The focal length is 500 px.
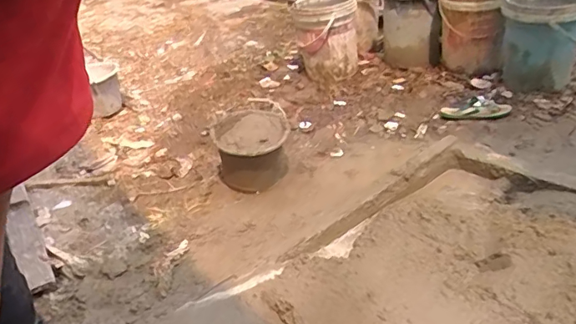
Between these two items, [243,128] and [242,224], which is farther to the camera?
[243,128]

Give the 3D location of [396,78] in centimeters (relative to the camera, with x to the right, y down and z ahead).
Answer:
(49.1, -37.4, 223.3)

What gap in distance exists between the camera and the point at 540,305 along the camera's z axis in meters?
0.83

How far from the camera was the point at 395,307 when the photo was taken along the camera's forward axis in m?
0.86

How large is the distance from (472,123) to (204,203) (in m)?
1.11

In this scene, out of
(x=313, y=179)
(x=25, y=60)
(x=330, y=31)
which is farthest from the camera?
(x=330, y=31)

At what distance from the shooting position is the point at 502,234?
1.14m

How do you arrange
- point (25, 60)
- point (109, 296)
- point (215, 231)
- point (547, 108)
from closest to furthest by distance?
point (25, 60) → point (109, 296) → point (215, 231) → point (547, 108)

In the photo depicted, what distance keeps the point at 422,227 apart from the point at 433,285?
0.24 m

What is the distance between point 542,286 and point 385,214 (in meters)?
0.40

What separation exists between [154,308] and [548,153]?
145.8 centimetres

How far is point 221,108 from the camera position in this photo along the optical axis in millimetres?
2177

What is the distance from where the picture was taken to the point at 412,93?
2.16 meters

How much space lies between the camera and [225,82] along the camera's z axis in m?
2.46

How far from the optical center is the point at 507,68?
2.10 meters

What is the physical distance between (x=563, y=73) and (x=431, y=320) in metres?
1.51

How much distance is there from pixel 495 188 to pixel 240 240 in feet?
2.34

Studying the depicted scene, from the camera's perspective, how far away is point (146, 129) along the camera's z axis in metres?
2.12

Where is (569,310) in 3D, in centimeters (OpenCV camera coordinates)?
(46.9, 24.7, 82.6)

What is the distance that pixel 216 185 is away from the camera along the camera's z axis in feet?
5.46

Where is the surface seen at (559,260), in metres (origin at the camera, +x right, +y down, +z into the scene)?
(0.522, 0.188, 0.953)

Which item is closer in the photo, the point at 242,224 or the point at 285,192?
the point at 242,224

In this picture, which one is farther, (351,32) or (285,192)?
(351,32)
